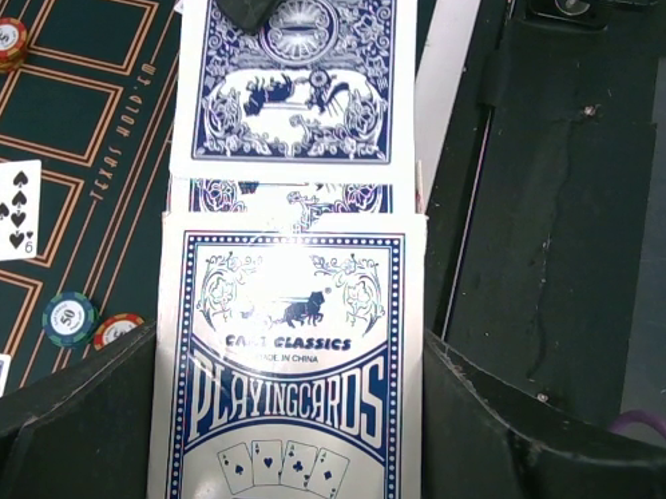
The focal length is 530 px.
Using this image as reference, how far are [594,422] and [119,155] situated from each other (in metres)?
0.430

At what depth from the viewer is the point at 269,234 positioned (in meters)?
0.131

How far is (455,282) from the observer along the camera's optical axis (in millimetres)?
419

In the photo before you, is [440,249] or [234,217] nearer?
[234,217]

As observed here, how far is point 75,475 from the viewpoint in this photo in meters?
0.081

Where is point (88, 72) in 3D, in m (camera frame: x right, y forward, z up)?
(-0.219, 0.465, 0.158)

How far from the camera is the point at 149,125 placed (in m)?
0.451

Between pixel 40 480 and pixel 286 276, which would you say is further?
pixel 286 276

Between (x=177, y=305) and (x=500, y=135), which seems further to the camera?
(x=500, y=135)

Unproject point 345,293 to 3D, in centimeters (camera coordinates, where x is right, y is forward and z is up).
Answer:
(0.3, 12.6, -1.1)

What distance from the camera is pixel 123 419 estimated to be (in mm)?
102

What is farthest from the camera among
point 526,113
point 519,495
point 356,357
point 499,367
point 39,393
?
point 526,113

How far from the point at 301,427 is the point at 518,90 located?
421mm

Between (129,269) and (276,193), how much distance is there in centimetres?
31.8

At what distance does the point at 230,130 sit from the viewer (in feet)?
0.458

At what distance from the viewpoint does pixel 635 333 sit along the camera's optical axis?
1.329ft

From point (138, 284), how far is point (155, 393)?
30.9cm

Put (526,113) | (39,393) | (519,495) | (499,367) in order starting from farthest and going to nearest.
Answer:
(526,113), (499,367), (39,393), (519,495)

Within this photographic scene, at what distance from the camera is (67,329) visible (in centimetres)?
38.0

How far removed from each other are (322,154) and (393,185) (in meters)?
0.020

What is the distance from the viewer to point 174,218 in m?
0.133

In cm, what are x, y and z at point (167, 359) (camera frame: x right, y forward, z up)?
(-4.0, 12.5, -2.7)

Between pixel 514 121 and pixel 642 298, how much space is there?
17.5 cm
